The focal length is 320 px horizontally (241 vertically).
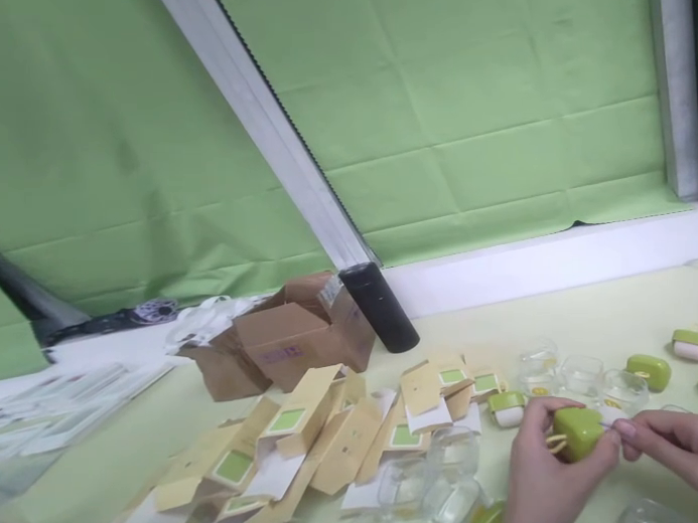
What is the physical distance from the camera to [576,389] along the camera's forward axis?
13.67 inches

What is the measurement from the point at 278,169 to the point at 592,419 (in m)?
0.714

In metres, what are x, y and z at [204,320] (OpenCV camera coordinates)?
(-0.246, 0.142, 0.758)

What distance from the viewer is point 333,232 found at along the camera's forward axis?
0.747 meters

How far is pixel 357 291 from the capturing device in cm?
57.7

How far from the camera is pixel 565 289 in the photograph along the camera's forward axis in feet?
1.851

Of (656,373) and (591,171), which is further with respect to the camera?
(591,171)

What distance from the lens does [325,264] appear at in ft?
2.977

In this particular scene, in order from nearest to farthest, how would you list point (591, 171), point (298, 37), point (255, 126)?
point (591, 171) < point (298, 37) < point (255, 126)

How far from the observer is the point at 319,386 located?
46.6cm

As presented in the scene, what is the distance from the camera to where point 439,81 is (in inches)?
21.19

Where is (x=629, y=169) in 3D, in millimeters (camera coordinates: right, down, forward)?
(547, -250, 496)

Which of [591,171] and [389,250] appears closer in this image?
[591,171]

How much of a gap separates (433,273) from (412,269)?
4.8 centimetres

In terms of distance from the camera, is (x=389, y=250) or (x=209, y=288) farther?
(x=209, y=288)

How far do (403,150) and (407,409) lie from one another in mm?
571

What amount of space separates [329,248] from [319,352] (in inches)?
11.58

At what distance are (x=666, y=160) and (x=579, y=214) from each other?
228mm

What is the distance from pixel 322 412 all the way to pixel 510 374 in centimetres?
25.5

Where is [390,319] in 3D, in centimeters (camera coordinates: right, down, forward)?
(7.1, 13.6, 59.1)

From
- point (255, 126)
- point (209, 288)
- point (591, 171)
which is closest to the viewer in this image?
point (591, 171)

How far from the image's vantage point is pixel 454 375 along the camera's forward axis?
443mm

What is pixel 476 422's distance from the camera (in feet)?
1.284
